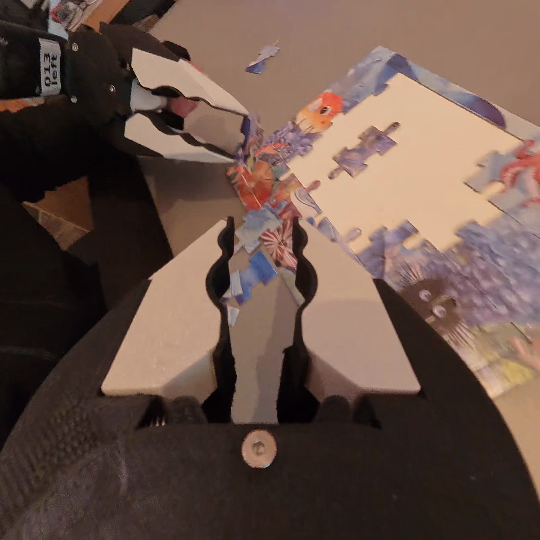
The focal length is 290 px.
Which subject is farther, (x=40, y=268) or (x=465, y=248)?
(x=40, y=268)

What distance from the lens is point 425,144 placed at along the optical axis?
238 mm

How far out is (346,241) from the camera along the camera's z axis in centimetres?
24.3

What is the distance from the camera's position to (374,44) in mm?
300

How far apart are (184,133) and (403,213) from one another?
0.643 feet

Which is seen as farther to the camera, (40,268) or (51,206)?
(51,206)

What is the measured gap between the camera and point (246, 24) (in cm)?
44.0

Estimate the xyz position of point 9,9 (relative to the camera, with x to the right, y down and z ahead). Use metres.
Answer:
(-3.306, -3.309, 3.348)

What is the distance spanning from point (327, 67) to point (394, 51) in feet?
0.240

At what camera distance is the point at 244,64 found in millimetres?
405

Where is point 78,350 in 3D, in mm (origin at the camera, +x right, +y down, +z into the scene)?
(-46, 19, 71)

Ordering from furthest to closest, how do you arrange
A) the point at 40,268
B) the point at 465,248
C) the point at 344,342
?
the point at 40,268
the point at 465,248
the point at 344,342

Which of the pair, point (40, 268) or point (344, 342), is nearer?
point (344, 342)

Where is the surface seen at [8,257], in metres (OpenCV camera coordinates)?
(-0.258, -0.014, 0.280)

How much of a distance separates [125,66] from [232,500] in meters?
0.300

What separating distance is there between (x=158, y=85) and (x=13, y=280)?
8.94 inches

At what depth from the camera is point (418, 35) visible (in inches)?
10.93

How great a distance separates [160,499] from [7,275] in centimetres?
32.4

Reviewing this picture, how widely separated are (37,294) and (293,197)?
267 millimetres

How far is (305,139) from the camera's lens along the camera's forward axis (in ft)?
0.981

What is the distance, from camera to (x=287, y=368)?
23.3 centimetres

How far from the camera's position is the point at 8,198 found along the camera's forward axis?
314 millimetres

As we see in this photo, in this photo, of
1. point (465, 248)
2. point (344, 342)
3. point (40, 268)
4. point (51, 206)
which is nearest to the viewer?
point (344, 342)
